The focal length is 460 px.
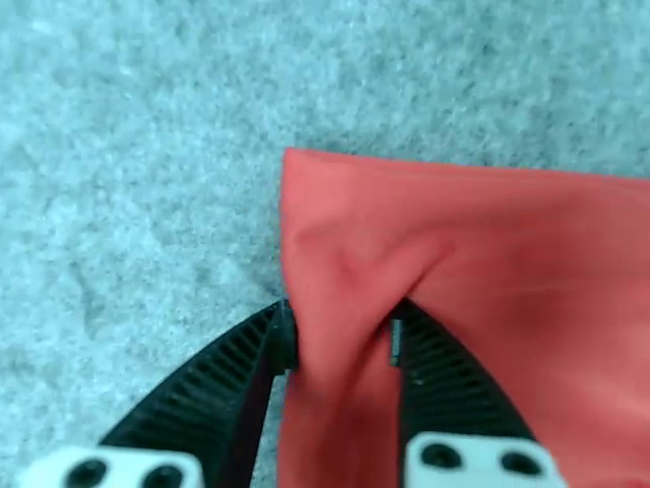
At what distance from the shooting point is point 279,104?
109 millimetres

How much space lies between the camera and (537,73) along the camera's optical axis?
113 mm

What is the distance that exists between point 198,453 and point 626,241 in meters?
0.112

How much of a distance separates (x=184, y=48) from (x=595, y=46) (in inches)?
3.85

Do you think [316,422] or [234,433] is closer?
[234,433]

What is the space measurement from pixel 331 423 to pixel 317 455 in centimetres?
1.1

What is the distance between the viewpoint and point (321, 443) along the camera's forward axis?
5.05 inches

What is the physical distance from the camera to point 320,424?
0.127 meters

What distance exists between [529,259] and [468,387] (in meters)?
0.044

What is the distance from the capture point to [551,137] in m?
0.117

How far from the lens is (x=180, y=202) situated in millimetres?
113

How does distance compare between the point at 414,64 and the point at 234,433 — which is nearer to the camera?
the point at 234,433

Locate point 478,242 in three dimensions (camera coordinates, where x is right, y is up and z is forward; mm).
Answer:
(43, -1, 119)

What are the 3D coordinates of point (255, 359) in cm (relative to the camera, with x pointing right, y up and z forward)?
(-1.3, -2.7, 10.4)

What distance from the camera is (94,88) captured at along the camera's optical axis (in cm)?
10.5

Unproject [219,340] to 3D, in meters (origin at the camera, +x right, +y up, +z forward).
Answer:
(-0.022, -0.024, 0.108)

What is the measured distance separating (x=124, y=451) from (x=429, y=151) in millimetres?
91

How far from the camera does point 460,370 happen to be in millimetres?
99

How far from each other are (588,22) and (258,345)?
0.361ft

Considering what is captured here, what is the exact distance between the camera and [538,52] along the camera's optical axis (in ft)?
0.365

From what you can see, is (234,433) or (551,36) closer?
(234,433)
